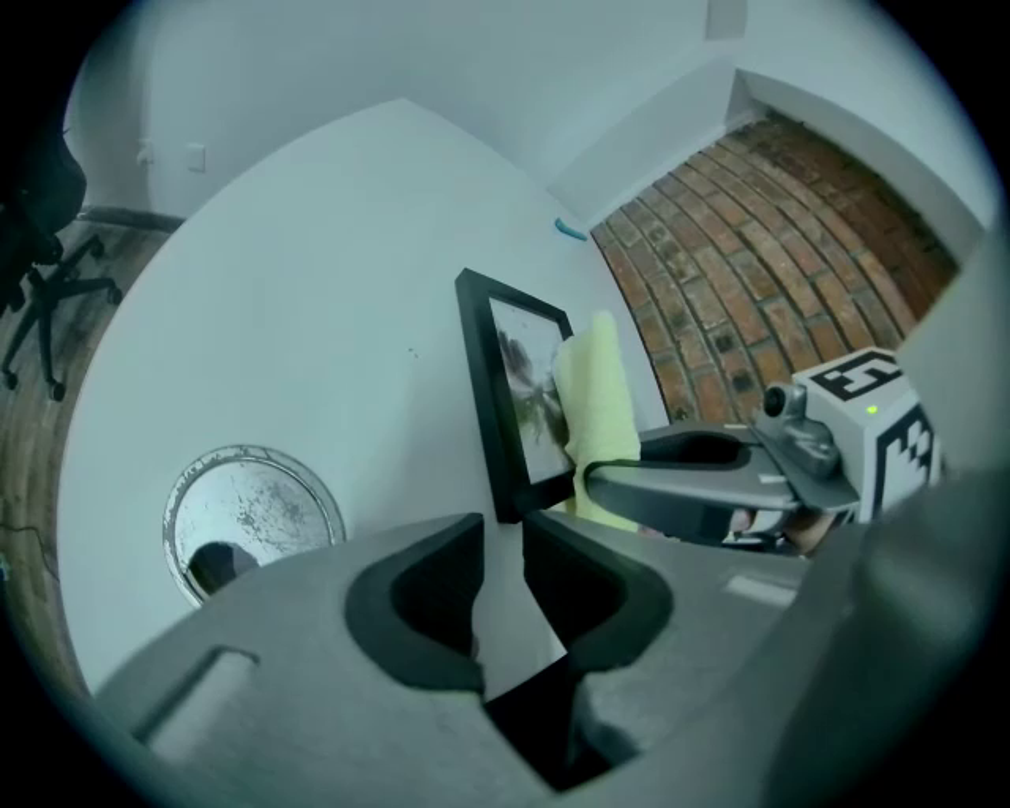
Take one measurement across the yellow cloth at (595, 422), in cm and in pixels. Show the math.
Physical size ~ 3.9 cm
Endpoints: (566, 423), (633, 421)
Apparent size = sqrt((633 - 566)**2 + (423 - 421)**2) = 67 px
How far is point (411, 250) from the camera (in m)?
0.14
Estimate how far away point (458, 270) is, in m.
0.16
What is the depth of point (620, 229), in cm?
53.6
